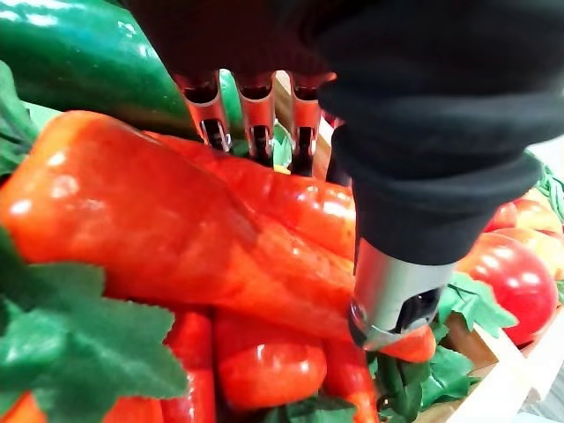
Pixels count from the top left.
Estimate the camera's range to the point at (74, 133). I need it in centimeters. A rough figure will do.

About 7 centimeters.

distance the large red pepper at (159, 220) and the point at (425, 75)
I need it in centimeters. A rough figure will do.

Looks like 7 centimeters.

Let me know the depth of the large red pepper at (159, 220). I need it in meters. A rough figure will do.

About 0.07 meters.

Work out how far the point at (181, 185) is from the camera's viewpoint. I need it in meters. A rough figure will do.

The depth is 0.08 meters.

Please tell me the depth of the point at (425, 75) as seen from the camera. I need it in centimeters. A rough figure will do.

Somewhere near 4 centimeters.

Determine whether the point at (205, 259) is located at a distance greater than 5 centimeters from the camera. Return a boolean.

True

